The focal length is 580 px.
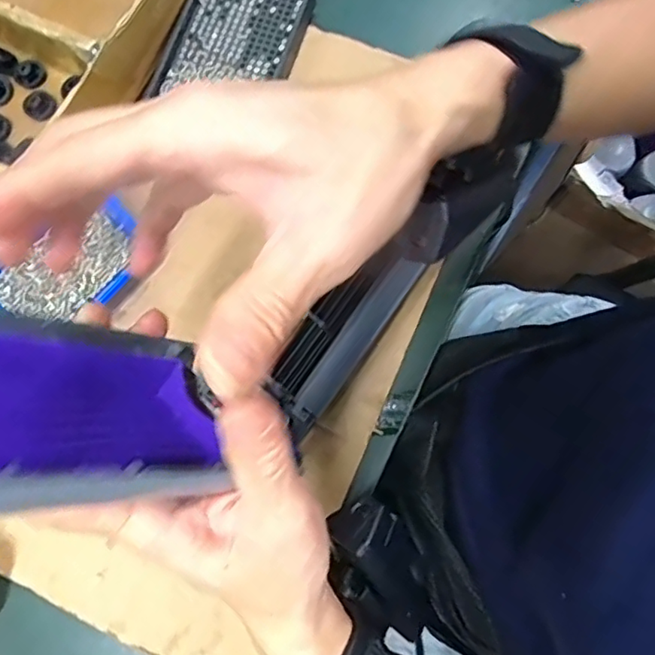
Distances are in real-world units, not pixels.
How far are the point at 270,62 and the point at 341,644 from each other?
0.369 metres

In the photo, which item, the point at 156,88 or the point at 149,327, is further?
the point at 156,88

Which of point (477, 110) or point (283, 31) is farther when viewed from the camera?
point (283, 31)

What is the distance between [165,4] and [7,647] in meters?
0.429

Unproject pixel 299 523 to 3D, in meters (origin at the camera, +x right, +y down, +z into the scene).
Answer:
(-0.010, 0.067, 0.211)

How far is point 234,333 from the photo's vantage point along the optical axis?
15.2 cm

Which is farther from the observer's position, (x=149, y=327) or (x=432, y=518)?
(x=432, y=518)

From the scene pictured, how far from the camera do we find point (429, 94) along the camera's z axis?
18.5cm

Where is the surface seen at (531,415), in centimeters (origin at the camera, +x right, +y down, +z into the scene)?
(13.3, 5.6, 39.3)

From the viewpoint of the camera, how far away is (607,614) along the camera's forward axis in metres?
0.233

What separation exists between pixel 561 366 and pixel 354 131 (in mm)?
269

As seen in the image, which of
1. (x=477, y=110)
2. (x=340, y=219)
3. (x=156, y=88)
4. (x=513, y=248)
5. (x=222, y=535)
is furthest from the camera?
(x=513, y=248)

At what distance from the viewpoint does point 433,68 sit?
19.1 cm

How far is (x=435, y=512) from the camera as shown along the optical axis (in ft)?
1.404

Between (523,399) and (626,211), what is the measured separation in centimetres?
33.1

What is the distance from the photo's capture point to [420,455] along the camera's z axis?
45.3cm

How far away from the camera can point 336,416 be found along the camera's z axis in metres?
0.382

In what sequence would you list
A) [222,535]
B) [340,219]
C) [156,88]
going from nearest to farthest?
1. [340,219]
2. [222,535]
3. [156,88]

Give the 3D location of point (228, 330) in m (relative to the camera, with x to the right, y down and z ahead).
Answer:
(-0.026, 0.000, 0.152)

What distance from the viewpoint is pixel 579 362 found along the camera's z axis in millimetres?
370

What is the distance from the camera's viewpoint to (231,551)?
0.215m

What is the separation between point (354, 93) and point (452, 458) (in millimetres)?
316

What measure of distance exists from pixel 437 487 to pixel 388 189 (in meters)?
0.314
